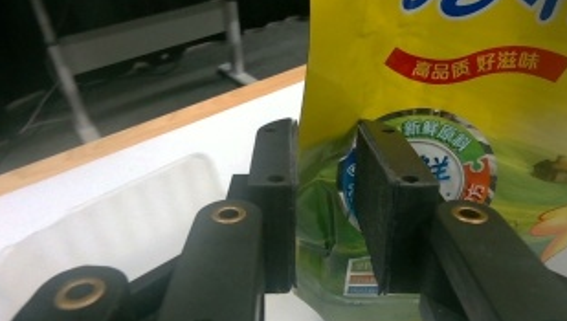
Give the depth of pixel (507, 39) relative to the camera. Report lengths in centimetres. Estimated at 9.9cm.
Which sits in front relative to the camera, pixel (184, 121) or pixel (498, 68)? Looks like pixel (498, 68).
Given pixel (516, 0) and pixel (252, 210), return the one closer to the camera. Should be pixel (252, 210).
